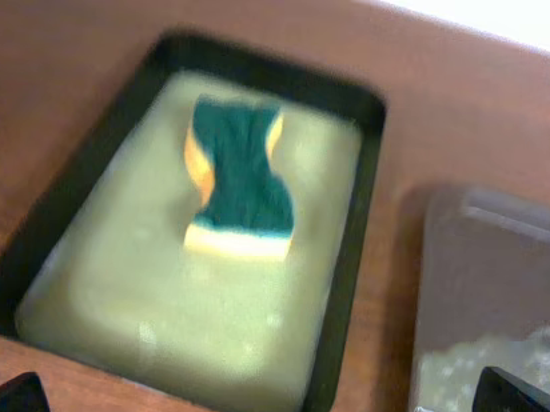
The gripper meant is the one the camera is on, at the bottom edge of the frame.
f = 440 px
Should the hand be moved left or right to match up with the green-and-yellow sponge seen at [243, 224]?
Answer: Left
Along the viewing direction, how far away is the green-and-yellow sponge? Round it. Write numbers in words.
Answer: Eleven inches
